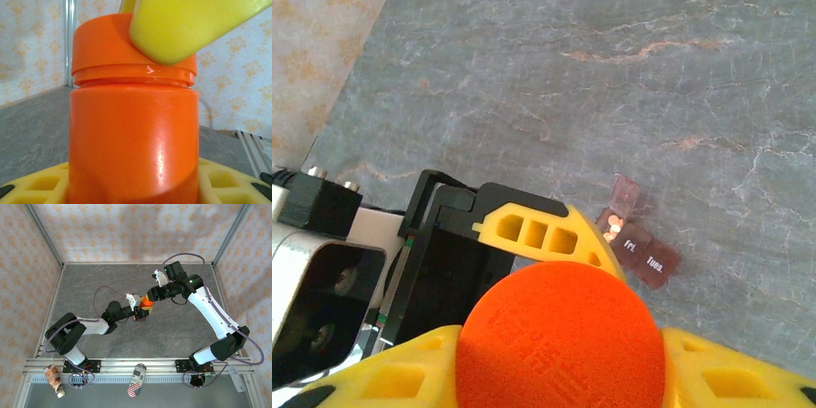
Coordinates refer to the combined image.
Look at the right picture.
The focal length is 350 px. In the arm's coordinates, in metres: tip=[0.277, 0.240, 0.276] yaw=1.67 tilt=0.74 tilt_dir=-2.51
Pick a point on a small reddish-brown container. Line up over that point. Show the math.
Small reddish-brown container: at (638, 245)
Going straight down, the gripper lands at: (566, 348)
Error right in the image ~ -0.035 m (measured in the arm's xy plane; from this camera angle, the point appears right of the landing spot)
Error up in the image ~ 0.045 m
Image right, in the arm's axes = (cos(yaw), sin(yaw)) = (cos(1.67), sin(1.67)) = (-0.099, 0.995)
Image up, in the arm's axes = (-sin(yaw), cos(yaw)) = (-0.995, -0.099)
Move = error right * image right + error up * image up = -0.035 * (-0.099, 0.995) + 0.045 * (-0.995, -0.099) = (-0.041, -0.039) m
Goal = tip + move = (0.277, 0.240) + (-0.041, -0.039) = (0.236, 0.201) m
Length of the move = sqrt((-0.041)**2 + (-0.039)**2) = 0.057 m
Lined up to begin with (within 0.02 m)? 0.057 >= 0.02, so no
